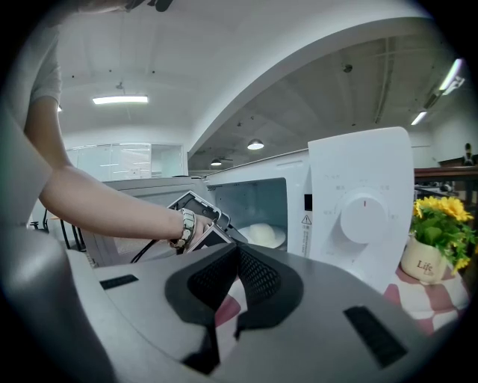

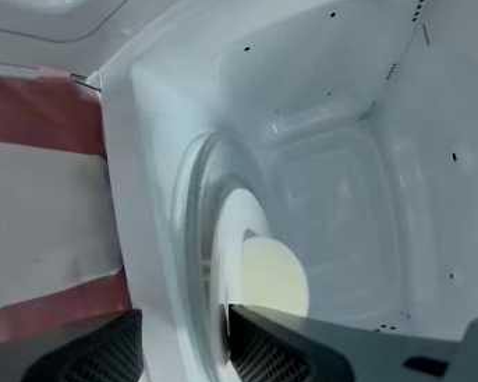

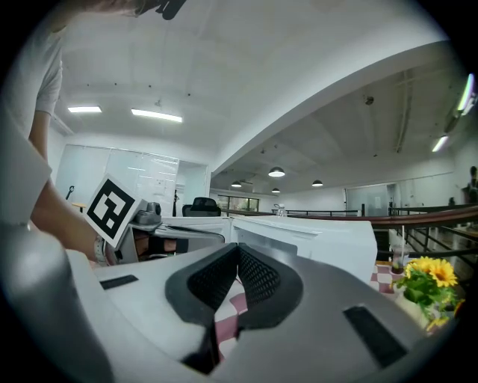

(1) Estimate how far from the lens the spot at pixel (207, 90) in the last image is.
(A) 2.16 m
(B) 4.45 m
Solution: A
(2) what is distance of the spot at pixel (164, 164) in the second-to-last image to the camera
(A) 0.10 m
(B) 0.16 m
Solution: A
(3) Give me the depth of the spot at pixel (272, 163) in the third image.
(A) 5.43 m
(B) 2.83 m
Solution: A
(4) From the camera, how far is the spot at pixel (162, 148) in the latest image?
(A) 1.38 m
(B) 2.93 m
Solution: B
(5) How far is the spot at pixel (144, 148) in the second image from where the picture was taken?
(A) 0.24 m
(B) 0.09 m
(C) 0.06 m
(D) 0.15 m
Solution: B
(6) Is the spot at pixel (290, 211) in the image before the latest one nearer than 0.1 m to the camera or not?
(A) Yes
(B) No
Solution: B
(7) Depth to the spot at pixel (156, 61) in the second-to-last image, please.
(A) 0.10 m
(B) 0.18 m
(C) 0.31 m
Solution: A
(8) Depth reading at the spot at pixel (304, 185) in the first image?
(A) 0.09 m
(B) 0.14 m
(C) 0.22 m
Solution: B
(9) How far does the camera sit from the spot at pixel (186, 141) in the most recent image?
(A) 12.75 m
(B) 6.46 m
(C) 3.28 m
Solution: C
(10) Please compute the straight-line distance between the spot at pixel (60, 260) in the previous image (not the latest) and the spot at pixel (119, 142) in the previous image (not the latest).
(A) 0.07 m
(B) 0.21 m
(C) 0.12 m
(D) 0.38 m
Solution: A
